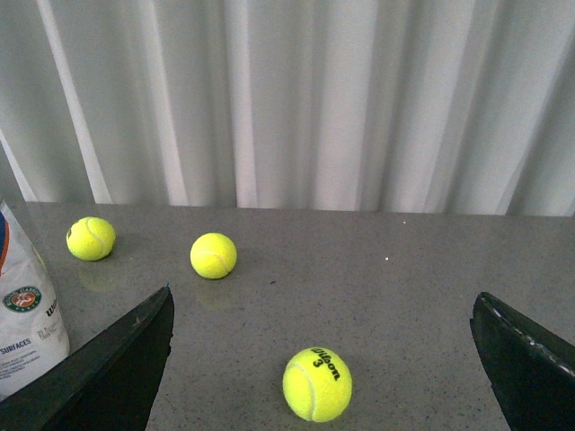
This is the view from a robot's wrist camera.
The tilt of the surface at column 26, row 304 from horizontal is 87 degrees.
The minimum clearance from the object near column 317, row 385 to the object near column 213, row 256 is 20 cm.
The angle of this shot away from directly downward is 60 degrees.
